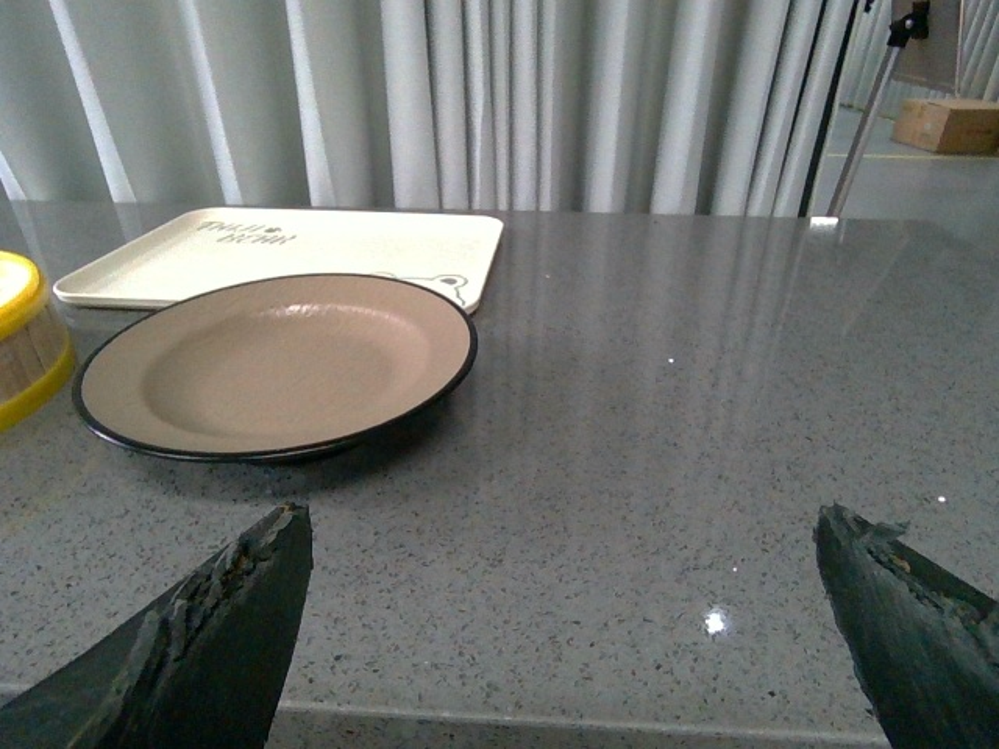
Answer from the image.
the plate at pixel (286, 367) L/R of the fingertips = left
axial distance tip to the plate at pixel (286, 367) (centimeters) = 28
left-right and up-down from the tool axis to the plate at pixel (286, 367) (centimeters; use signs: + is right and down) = -15, 13
